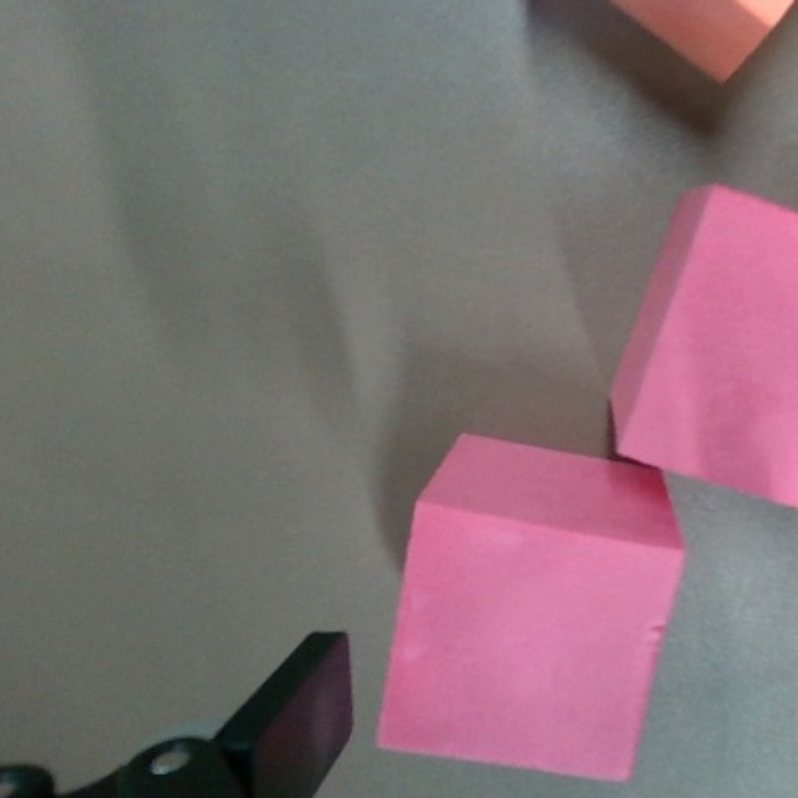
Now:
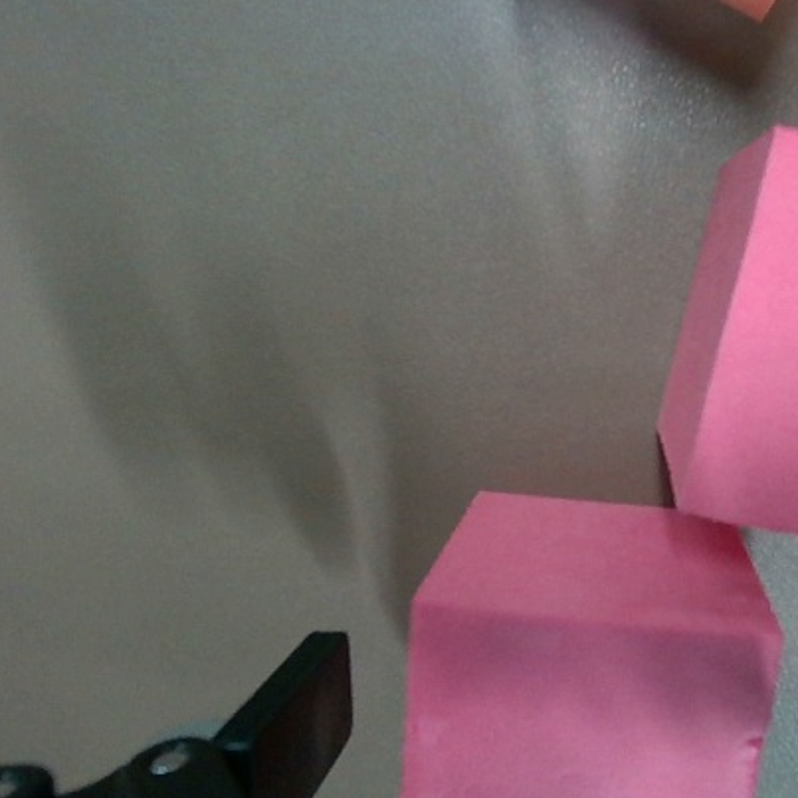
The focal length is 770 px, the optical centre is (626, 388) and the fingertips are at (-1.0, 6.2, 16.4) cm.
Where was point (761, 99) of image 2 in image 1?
[717, 144]
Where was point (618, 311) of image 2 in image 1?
[588, 300]
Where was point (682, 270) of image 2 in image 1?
[641, 272]
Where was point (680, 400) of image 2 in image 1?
[627, 373]
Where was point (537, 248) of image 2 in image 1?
[528, 243]
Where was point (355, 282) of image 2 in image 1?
[378, 253]
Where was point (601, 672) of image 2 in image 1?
[550, 569]
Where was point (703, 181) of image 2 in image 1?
[665, 204]
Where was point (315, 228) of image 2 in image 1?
[349, 207]
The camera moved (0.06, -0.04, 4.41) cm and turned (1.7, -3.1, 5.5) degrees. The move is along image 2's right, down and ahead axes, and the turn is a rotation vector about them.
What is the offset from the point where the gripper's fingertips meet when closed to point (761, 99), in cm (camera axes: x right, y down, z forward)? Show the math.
Match in image 1: (717, 144)
Lens distortion: small
Without the rotation = (717, 144) rotated by (-1.7, 3.1, -5.5) degrees = (736, 158)
Disparity in y = 158 - 99 = 59 px
Pixels from centre = 158 - 388 = -230 px
Depth = (focal length * move down - pixels from centre * move ahead) / disparity = (770 * (-0.04) - (-230) * 4.41) / 59 = (-30.8 - (-1014.3)) / 59 = 983.5 / 59 = 16.7 cm
Right of the camera = (x - centre x) * depth / focal length = (761 - 626) * 16.7 / 770 = 2.9 cm
Down from the camera = (y - centre y) * depth / focal length = (99 - 388) * 16.7 / 770 = -6.3 cm
Offset = (right, down, depth) - fingertips = (2.9, -6.3, 16.7) - (-1.0, 6.2, 16.4) = (3.9, -12.5, 0.3) cm
Would closing now pinch that exact spot? no
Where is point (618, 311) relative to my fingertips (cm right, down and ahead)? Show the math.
Match in image 1: (588, 300)
Lens distortion: small
Without the rotation = (588, 300) rotated by (-1.7, 3.1, -5.5) degrees = (623, 325)
Disparity in y = 325 - 311 = 14 px
Pixels from centre = 325 - 388 = -63 px
Depth = (focal length * move down - pixels from centre * move ahead) / disparity = (770 * (-0.04) - (-63) * 4.41) / 14 = (-30.8 - (-277.83)) / 14 = 247.03 / 14 = 17.6 cm
Right of the camera = (x - centre x) * depth / focal length = (618 - 626) * 17.6 / 770 = -0.2 cm
Down from the camera = (y - centre y) * depth / focal length = (311 - 388) * 17.6 / 770 = -1.8 cm
Offset = (right, down, depth) - fingertips = (-0.2, -1.8, 17.6) - (-1.0, 6.2, 16.4) = (0.8, -8.0, 1.2) cm
Would closing now pinch that exact spot? no
